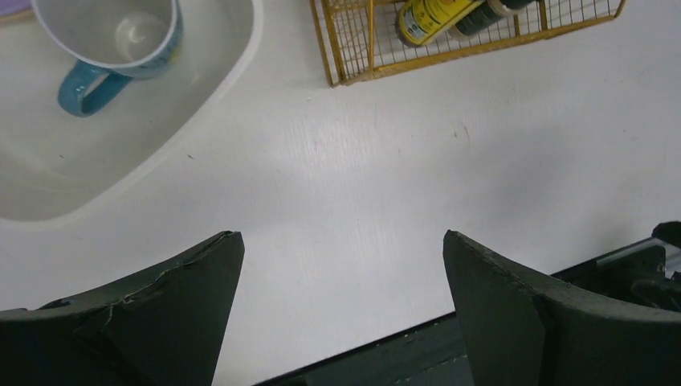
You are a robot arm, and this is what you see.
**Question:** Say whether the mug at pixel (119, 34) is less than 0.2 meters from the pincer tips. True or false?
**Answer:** False.

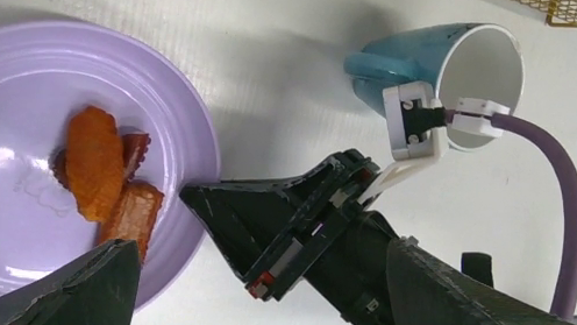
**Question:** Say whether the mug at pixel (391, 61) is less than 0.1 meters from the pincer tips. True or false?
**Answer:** False.

